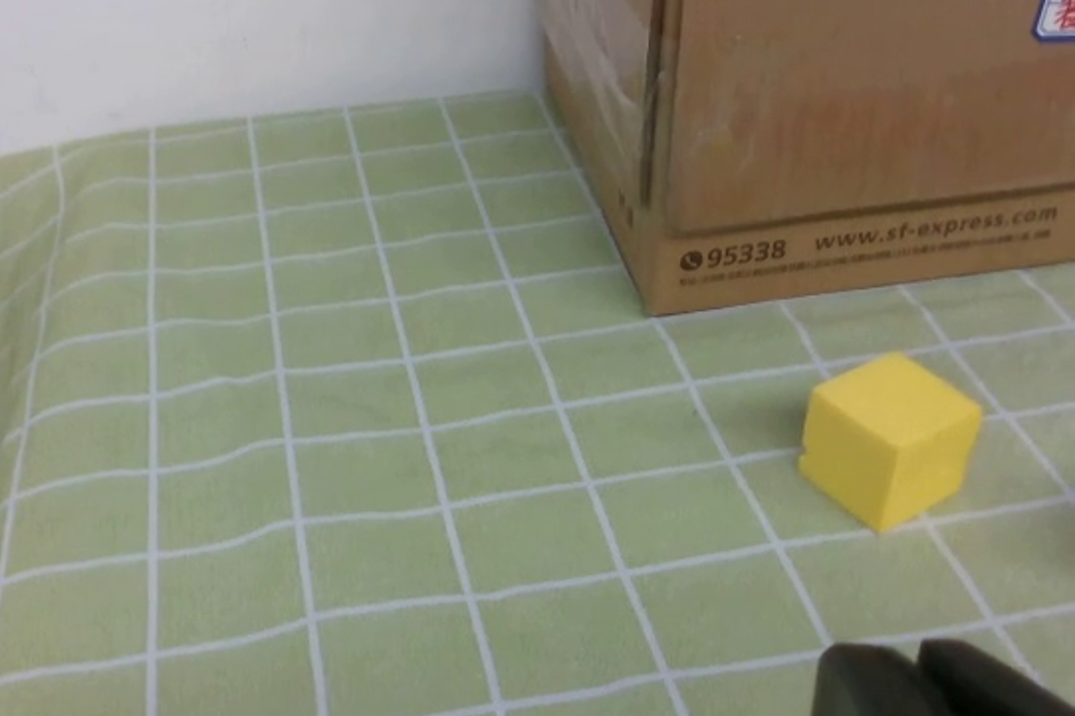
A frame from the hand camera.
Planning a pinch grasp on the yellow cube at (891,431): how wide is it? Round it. 6cm, roughly.
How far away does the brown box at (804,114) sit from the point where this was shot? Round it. Depth: 41cm.
